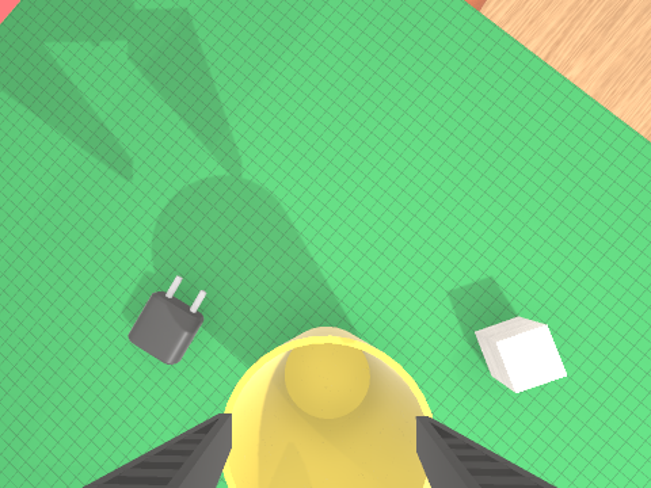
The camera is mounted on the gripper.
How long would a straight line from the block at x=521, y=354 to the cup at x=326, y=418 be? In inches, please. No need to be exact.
5 in
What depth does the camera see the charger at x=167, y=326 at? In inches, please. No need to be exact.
9 in
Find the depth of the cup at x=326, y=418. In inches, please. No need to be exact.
9 in
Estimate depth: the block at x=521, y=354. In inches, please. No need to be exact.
8 in
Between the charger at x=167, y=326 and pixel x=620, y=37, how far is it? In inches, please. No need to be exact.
62 in
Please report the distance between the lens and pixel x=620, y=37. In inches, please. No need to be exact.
47 in
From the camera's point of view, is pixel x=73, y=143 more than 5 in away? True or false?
true
